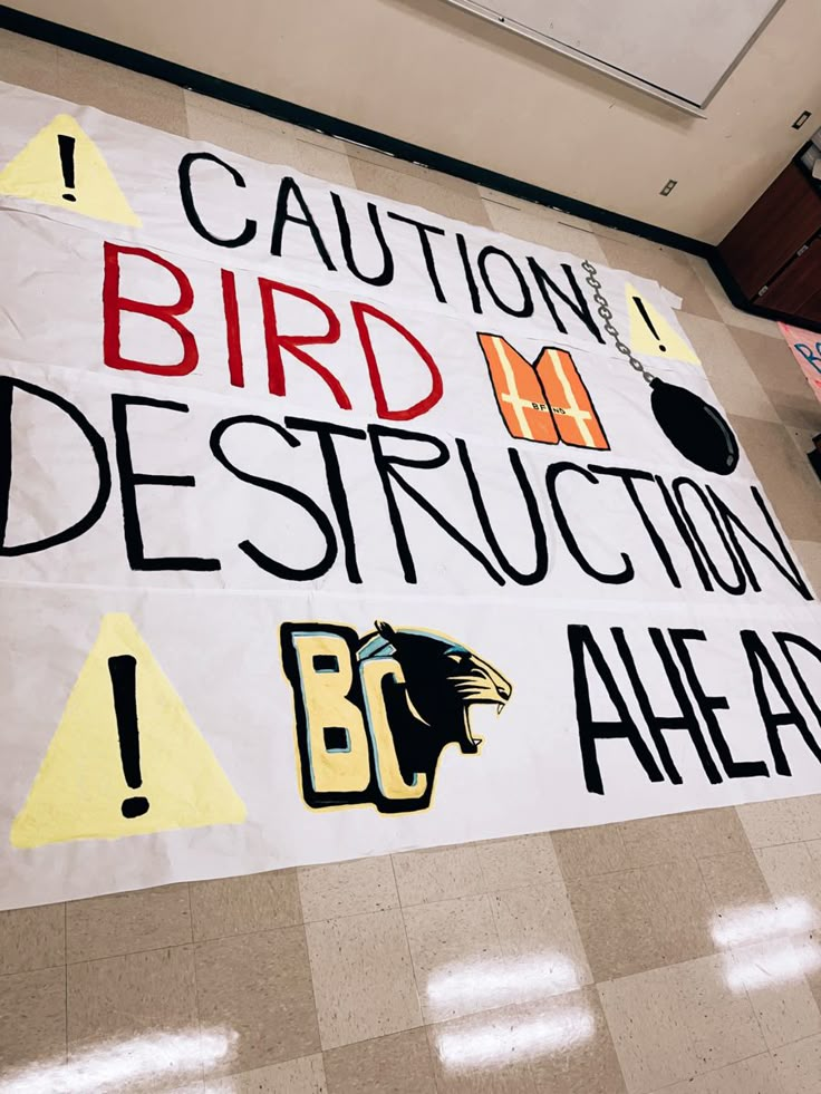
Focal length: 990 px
The yellow painted triangle at x=98, y=767 is how far from the bc logo at x=380, y=712 (feet)? Answer in JSON. -> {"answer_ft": 2.5}
Measure how far the point at x=402, y=649 and the black exclamation mark at x=127, y=727 are from each other. Measure in feet. Answer in JSON. -> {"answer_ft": 2.7}
From the camera, how far is the point at x=696, y=458 (feet)? Answer in JSON. -> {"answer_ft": 13.8}
Depth estimate for the black exclamation mark at x=127, y=727, please. Measure in feet. Answer in JSON. -> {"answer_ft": 8.3}
depth of the yellow painted triangle at x=98, y=767
Measure in feet. Answer in JSON. -> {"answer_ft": 8.1}
How far off is the beige floor tile at x=361, y=977 from whoever took this picture (feet)? Answer in JSON. -> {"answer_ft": 8.1}
